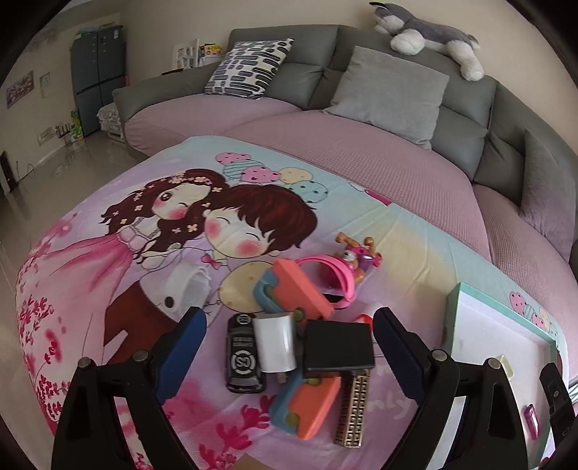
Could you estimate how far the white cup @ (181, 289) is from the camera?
Roughly 0.166m.
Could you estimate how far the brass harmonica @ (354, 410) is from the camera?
Roughly 0.134m.
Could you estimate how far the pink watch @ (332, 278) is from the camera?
Roughly 0.208m.
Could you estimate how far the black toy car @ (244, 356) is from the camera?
Roughly 0.151m.
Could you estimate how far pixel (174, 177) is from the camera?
Roughly 0.325m.
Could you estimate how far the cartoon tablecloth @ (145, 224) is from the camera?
Roughly 0.261m.
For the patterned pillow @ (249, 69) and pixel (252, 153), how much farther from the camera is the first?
Roughly 0.342m.
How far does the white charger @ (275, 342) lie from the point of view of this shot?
Roughly 0.147m.
